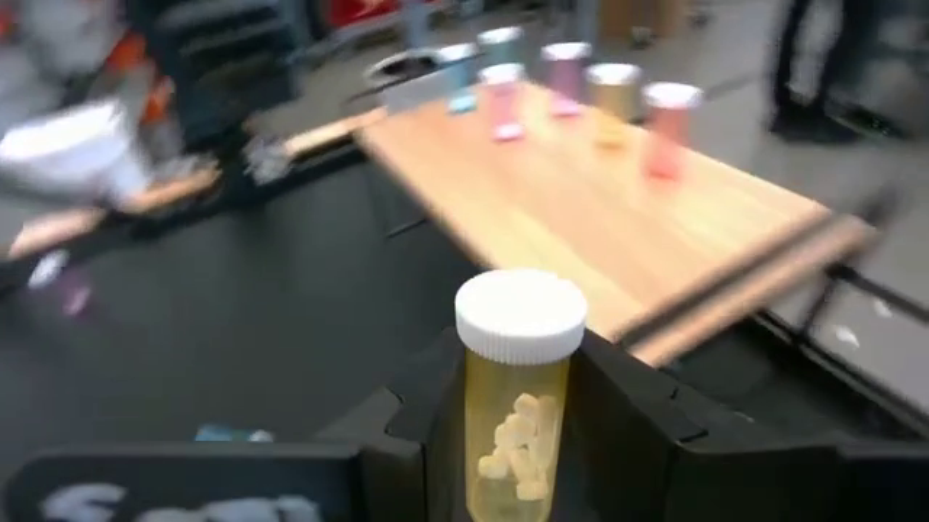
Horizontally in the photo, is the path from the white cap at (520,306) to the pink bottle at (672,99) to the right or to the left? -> right
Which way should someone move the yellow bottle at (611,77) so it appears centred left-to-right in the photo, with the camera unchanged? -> left
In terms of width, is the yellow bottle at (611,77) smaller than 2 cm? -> No
